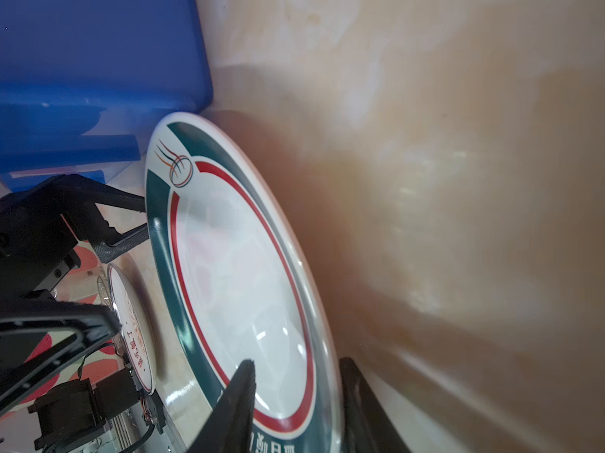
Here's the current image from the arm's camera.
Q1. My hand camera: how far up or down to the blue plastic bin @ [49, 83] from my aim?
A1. up: 8.7 cm

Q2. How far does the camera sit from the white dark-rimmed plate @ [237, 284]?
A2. approximately 14.1 cm

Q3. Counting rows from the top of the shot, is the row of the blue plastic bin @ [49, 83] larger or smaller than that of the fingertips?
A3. smaller

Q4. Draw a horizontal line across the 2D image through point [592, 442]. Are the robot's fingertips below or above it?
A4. above

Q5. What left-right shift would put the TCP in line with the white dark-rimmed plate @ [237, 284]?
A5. left: 2.9 cm

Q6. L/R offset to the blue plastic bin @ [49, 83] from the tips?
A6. left: 8.0 cm

